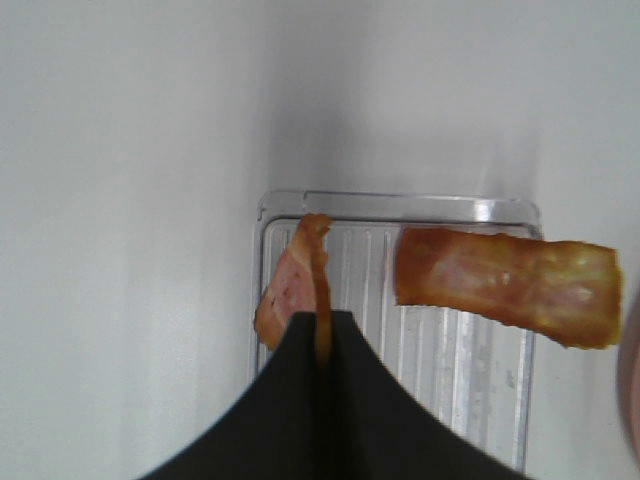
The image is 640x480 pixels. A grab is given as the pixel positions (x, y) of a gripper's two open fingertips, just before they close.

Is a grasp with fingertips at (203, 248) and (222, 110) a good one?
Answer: No

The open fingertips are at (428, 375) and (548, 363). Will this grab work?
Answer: No

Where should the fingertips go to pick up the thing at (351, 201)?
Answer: [[389, 264], [499, 150]]

